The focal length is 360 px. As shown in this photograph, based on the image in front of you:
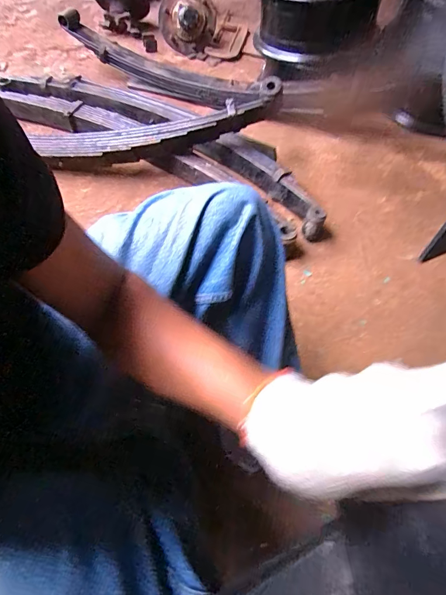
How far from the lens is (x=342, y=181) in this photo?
1.114 meters

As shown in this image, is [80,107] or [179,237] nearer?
[179,237]

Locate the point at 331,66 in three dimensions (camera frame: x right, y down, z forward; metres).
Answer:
(0.336, -0.721, 1.106)

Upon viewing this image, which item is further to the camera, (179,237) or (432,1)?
(432,1)

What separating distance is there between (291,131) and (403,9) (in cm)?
45.5

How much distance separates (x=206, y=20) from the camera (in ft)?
4.572

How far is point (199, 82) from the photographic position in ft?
3.937

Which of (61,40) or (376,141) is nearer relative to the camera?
(376,141)

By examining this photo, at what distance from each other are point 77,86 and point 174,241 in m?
1.063

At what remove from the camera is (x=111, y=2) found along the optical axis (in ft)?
4.739

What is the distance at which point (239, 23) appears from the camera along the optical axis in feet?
5.069

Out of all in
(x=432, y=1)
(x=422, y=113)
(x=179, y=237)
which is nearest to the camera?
(x=179, y=237)

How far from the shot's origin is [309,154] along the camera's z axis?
1.150 meters

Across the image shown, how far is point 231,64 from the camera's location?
4.680ft

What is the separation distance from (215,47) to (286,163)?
702 mm

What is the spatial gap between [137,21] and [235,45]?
1.491 ft

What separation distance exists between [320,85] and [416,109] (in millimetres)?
353

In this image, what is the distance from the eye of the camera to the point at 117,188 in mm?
1091

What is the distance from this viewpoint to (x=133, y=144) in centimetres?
99.5

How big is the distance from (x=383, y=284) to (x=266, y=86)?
618 millimetres

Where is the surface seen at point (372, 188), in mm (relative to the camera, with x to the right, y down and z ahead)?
(451, -330, 1094)

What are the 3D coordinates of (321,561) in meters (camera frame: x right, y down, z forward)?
(0.073, 0.197, 0.279)

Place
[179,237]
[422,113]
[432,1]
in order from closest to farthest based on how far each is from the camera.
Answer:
[179,237]
[432,1]
[422,113]
